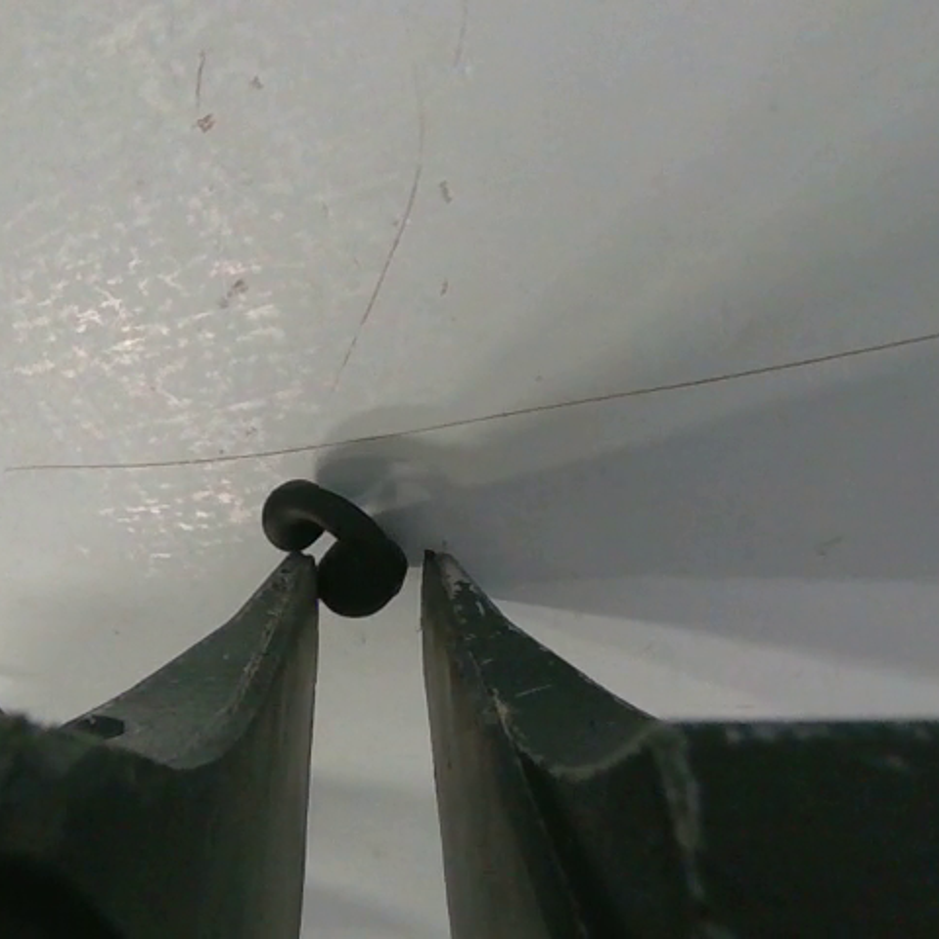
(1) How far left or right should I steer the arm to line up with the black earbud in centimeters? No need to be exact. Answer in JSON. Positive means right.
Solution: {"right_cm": -1}
